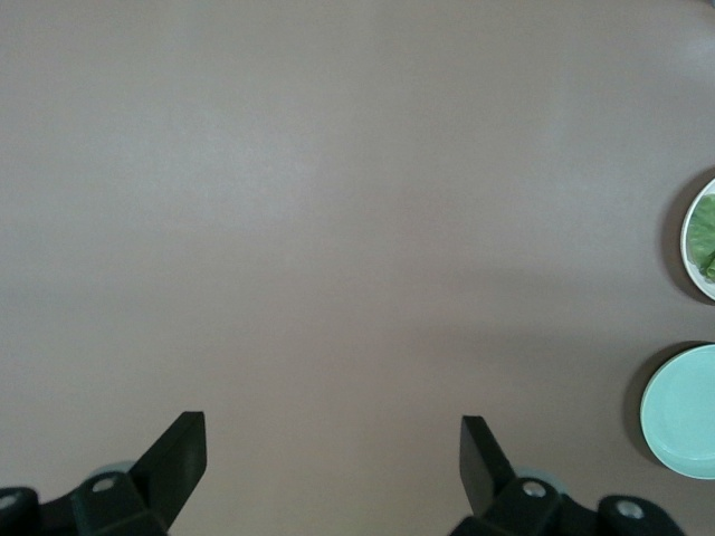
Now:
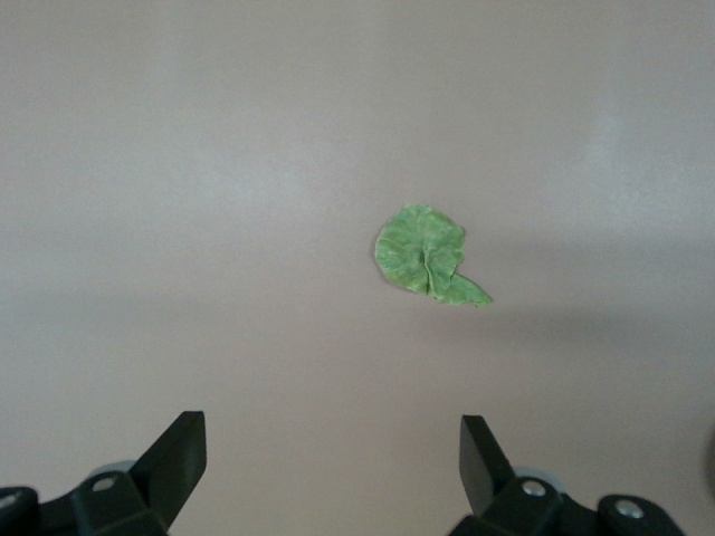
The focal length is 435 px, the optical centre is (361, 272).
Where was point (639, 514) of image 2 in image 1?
on the gripper
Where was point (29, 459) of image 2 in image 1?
[25, 388]
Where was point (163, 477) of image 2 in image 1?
on the gripper
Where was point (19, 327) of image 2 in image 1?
[23, 263]
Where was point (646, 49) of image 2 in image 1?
[591, 53]
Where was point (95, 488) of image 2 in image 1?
on the gripper
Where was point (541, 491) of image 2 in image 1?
on the gripper
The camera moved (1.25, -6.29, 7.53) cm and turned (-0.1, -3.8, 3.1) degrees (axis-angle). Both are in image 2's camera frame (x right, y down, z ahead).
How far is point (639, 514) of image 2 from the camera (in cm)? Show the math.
Match in image 1: it moves with the camera, so can't triangulate
Depth by eye ~ 9.3 cm
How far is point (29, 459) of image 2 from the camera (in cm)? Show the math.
Match in image 1: (25, 388)
Lens distortion: small
Corrected for the turn = (25, 388) rotated by (0.1, 3.8, -3.1) degrees = (75, 398)
Disparity in y = 398 - 459 = -61 px
Pixels from centre = 398 - 272 = 126 px
Depth = (focal length * move down - pixels from centre * move ahead) / disparity = (435 * (-6.29) - 126 * 7.53) / (-61) = (-2736.15 - 948.78) / (-61) = -3684.93 / (-61) = 60.4 cm
